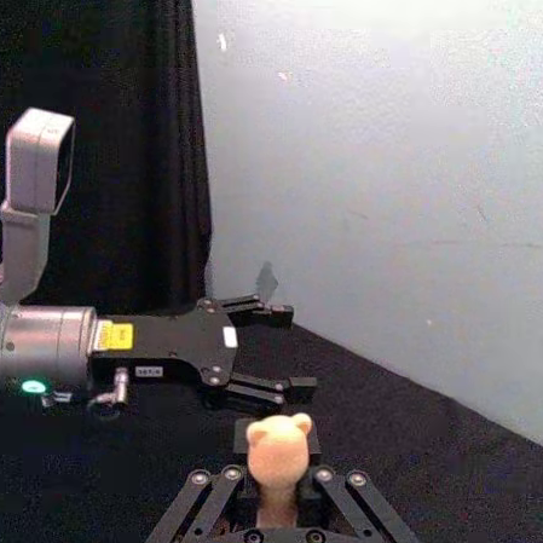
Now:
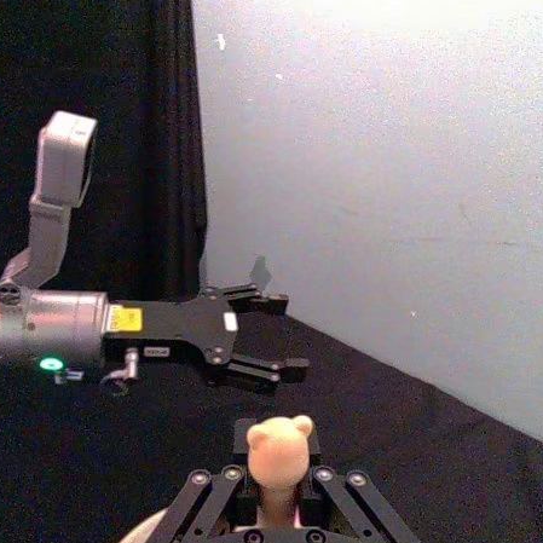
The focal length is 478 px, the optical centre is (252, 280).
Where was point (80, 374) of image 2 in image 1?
[68, 396]
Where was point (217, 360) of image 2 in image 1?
[214, 381]
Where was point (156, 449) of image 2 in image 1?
[153, 473]
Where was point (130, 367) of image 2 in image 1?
[119, 389]
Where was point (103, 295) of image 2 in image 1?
[90, 310]
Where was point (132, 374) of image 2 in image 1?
[121, 397]
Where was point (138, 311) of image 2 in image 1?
[129, 327]
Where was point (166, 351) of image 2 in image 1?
[159, 371]
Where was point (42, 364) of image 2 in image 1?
[24, 387]
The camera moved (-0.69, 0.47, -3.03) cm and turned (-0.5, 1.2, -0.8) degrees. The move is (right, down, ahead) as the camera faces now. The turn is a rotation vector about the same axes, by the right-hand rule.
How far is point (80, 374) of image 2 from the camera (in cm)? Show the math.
Match in image 1: (68, 396)
Lens distortion: small
Without the rotation = (68, 396) rotated by (0.5, -1.2, 0.8) degrees = (55, 390)
Disparity in x = 55 - 80 = -25 px
Pixels from centre = 55 - 252 = -197 px
Depth = (focal length * move right - pixels from centre * move ahead) / disparity = (478 * (-0.69) - (-197) * (-3.03)) / (-25) = (-329.82 - 596.91) / (-25) = -926.73 / (-25) = 37.1 cm
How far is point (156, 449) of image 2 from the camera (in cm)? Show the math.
Match in image 1: (153, 473)
Lens distortion: small
Without the rotation = (153, 473) rotated by (0.5, -1.2, 0.8) degrees = (140, 468)
Disparity in y = 468 - 449 = 19 px
Pixels from centre = 468 - 280 = 188 px
Depth = (focal length * move down - pixels from centre * move ahead) / disparity = (478 * 0.47 - 188 * (-3.03)) / 19 = (224.66 - (-569.64)) / 19 = 794.3 / 19 = 41.8 cm
